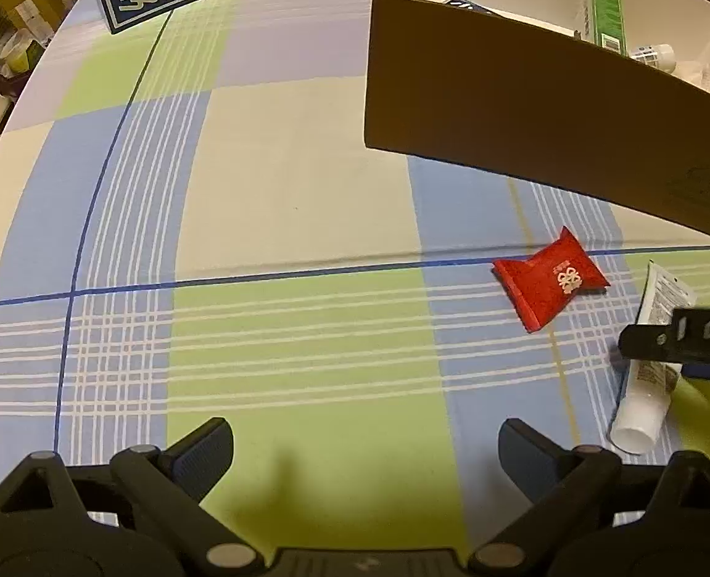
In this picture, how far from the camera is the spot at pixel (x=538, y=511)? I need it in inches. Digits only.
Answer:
2.7
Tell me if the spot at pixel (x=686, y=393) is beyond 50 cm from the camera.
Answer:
no
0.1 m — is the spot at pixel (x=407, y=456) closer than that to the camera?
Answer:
no
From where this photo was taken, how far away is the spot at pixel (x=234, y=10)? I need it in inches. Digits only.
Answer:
15.1
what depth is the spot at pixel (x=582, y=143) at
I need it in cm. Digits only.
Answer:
25.2
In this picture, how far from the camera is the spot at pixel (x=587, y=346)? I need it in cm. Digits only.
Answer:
24.5
